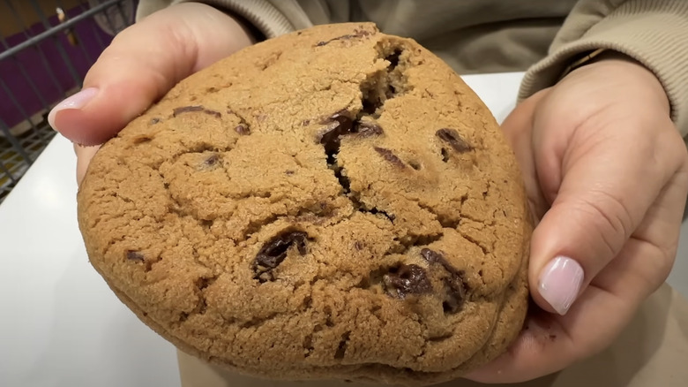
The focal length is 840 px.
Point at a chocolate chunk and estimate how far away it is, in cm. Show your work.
Location: (449, 281)
Endpoints: (429, 248), (460, 307)
Apparent size = sqrt((460 - 429)^2 + (307 - 248)^2) = 67 px
True size ≈ 2.2 cm
Depth = focal length * true size / apparent size = 840 * 2.2 / 67 = 27.6 cm
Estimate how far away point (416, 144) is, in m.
0.300
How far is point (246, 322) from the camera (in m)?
0.270
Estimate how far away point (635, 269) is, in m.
0.344
